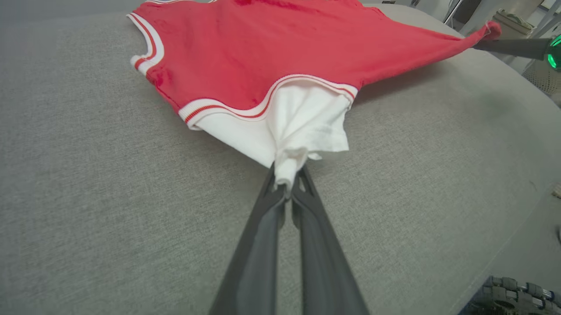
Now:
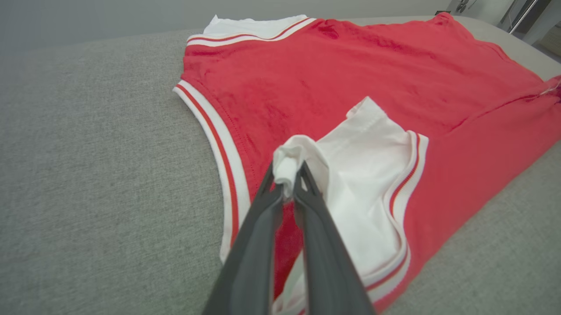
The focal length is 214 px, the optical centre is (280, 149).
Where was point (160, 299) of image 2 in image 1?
[141, 174]
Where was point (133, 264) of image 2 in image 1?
[120, 156]
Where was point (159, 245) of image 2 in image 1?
[139, 145]
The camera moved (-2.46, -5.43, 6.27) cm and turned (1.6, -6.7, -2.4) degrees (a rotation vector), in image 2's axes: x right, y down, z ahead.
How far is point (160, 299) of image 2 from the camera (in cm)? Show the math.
In image 1: (141, 174)
Lens distortion: too large to triangulate
Depth by eye ≈ 10.0 cm
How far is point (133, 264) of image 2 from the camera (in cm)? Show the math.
In image 1: (120, 156)
Lens distortion: small
Without the rotation = (120, 156) rotated by (-1.6, 6.7, 2.4) degrees = (156, 156)
Disparity in y = 156 - 264 = -108 px
Pixels from centre = 156 - 149 = 7 px
Depth = (focal length × move down - pixels from centre × move ahead) / disparity = (214 × (-5.43) - 7 × 6.27) / (-108) = (-1162.02 - 43.89) / (-108) = -1205.91 / (-108) = 11.2 cm
